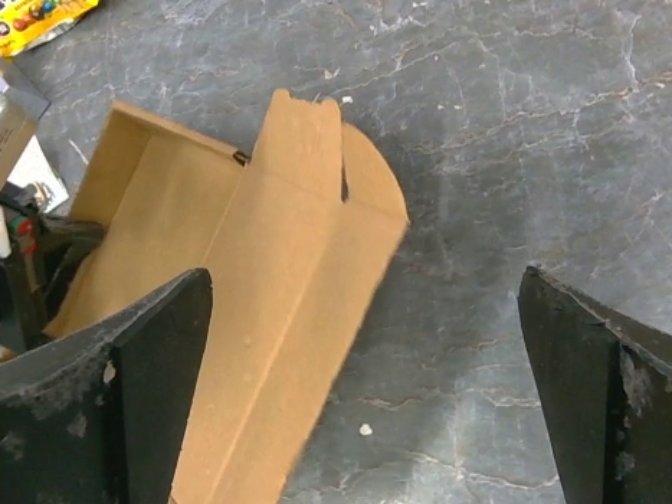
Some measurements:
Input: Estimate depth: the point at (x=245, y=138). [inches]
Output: 15.5
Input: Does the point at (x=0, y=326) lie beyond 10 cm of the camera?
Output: Yes.
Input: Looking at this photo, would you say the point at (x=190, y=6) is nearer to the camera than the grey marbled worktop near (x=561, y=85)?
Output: No.
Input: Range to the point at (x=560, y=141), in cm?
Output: 29.8
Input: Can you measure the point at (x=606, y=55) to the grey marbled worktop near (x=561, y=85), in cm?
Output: 2.8
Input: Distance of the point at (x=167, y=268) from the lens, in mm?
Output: 384
